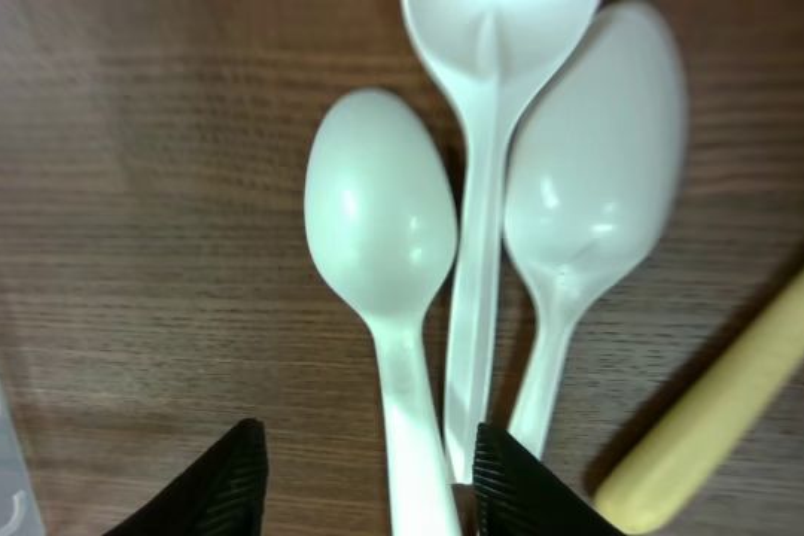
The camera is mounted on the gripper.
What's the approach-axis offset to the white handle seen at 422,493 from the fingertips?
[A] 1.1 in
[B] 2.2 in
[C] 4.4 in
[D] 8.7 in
A
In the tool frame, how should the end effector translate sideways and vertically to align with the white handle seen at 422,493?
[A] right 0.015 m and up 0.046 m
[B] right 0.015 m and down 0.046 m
B
